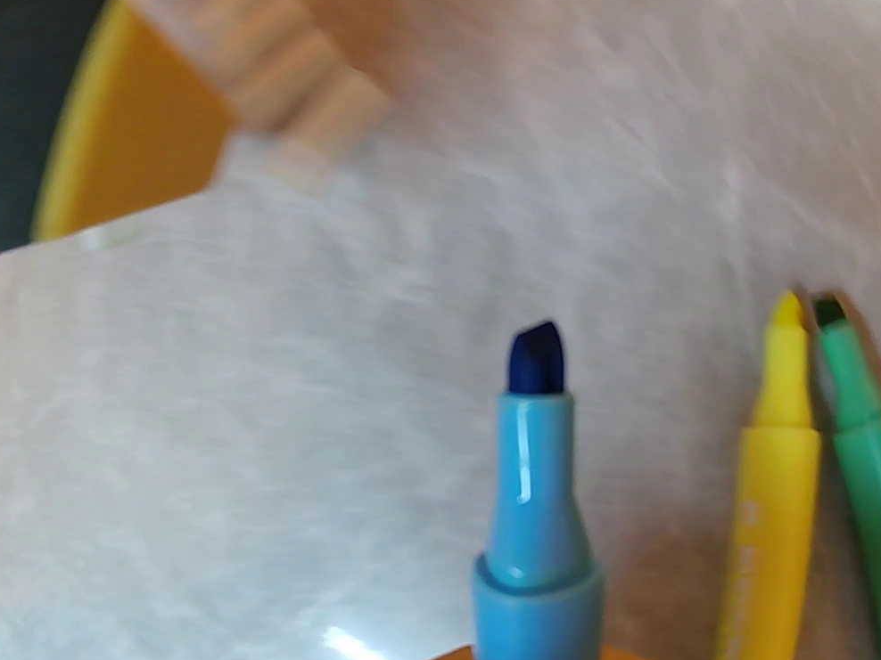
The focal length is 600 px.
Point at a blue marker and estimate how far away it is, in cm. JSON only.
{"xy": [538, 579], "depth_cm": 5.7}
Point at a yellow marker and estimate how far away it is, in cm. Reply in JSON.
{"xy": [779, 452], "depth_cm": 9.9}
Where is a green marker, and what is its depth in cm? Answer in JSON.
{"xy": [870, 443], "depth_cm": 9.5}
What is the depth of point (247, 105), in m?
0.169
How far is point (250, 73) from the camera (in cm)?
17.3
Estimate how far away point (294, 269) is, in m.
0.148
